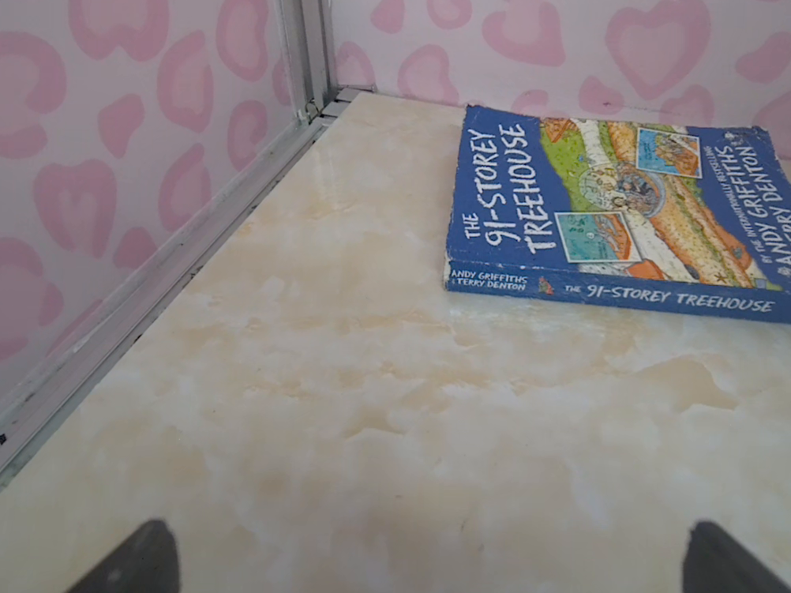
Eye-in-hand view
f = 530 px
gap between jaw tips and the blue book located at x=630, y=215?
Options: 25 centimeters | 12 centimeters
25 centimeters
